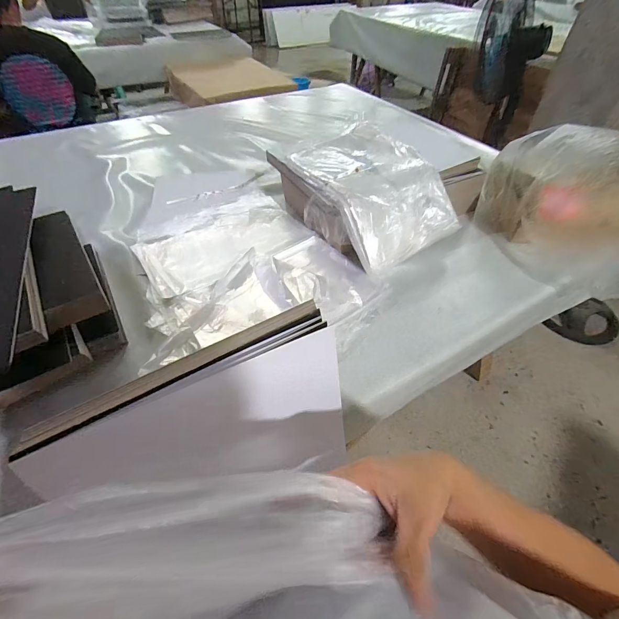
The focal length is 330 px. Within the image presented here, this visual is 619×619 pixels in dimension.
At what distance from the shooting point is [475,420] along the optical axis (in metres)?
1.22

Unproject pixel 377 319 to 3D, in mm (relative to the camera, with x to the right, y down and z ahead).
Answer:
(112, 17, 541)

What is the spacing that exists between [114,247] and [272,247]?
1.104ft

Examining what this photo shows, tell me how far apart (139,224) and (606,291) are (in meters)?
0.93

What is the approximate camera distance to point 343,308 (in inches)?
21.48

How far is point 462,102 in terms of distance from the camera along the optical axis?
2.16 meters

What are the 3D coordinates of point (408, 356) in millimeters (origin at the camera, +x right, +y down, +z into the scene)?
(147, 70, 491)

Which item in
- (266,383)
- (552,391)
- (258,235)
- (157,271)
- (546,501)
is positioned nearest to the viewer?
(266,383)

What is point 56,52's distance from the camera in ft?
4.71

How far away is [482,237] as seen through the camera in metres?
0.68

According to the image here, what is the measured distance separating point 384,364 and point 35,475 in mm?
398

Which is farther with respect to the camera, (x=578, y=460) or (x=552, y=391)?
(x=552, y=391)

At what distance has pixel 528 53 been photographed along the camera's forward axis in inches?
56.44

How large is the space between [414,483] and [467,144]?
108.4 cm

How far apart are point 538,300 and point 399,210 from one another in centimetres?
30.3

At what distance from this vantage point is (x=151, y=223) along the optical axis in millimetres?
714

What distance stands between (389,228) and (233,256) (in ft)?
0.99

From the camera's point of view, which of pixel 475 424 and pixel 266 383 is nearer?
pixel 266 383

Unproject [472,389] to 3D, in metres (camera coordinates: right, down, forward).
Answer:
(0.634, 0.312, 1.285)

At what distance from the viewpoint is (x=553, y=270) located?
608mm

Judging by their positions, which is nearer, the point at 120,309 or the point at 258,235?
the point at 120,309

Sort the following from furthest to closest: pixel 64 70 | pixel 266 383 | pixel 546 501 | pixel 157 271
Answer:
pixel 64 70, pixel 546 501, pixel 157 271, pixel 266 383

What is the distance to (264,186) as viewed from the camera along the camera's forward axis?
32.24 inches
